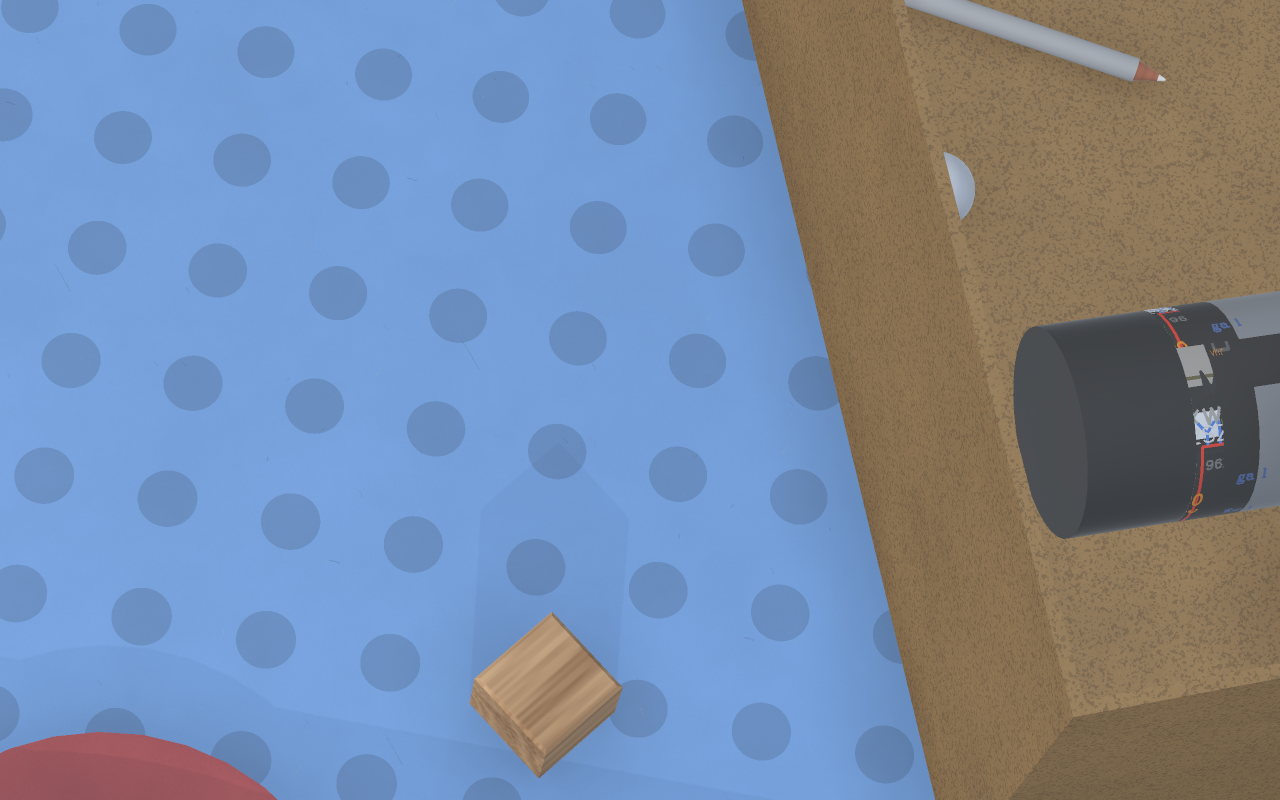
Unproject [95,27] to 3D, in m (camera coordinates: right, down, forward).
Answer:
(-0.209, -0.143, 1.456)

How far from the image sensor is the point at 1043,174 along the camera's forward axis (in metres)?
1.469

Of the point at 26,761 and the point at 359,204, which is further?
the point at 359,204

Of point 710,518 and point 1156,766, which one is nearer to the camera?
point 1156,766

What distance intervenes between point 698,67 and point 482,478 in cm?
18.9

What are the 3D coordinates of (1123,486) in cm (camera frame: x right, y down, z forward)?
(16.7, 3.0, 131.3)

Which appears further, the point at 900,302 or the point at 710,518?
the point at 710,518

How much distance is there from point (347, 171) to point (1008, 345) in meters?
0.260

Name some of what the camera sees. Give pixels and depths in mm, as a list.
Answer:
- cube (545,694): 1346 mm

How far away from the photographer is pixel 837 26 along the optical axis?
4.360ft

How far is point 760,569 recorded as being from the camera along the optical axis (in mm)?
1408

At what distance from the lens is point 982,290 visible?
4.760ft

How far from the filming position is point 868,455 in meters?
1.398

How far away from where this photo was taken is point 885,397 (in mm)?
1354

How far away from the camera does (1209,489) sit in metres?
1.325

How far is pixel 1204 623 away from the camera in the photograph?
1414mm

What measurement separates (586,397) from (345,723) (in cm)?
15.5

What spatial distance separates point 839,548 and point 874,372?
8.3 centimetres
